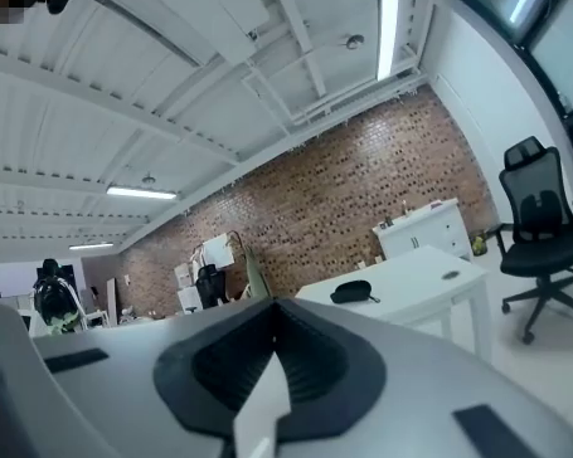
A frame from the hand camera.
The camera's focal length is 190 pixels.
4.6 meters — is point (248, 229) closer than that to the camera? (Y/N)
Y.
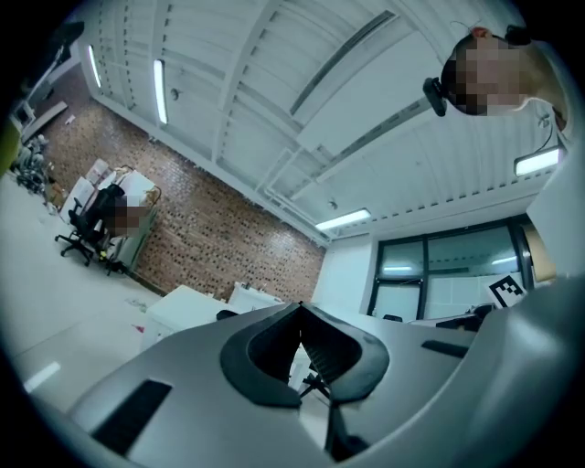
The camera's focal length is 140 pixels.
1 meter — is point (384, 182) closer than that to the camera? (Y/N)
N.
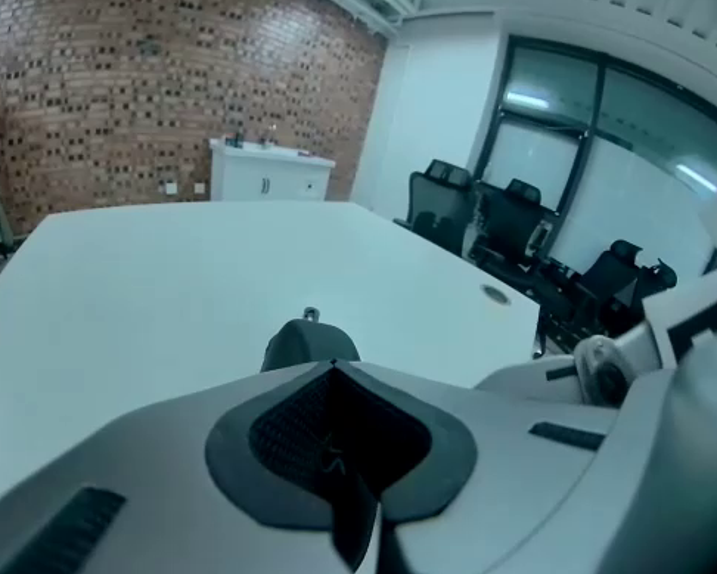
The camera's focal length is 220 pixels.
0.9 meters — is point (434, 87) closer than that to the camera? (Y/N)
N.
